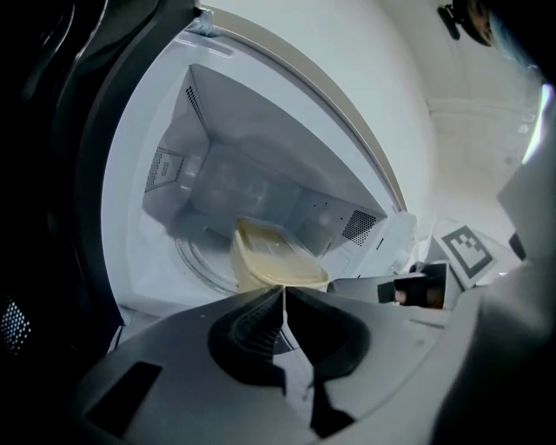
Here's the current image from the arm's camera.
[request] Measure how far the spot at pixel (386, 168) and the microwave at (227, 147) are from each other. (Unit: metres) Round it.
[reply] 0.97
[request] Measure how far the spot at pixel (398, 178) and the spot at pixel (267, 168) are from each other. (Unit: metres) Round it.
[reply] 1.03
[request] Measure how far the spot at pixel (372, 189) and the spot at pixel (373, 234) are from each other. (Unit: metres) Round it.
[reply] 0.09
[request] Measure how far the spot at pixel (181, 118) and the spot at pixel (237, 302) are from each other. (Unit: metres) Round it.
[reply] 0.15
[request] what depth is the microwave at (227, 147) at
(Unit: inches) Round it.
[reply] 11
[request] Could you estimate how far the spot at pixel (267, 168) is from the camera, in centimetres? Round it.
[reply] 34
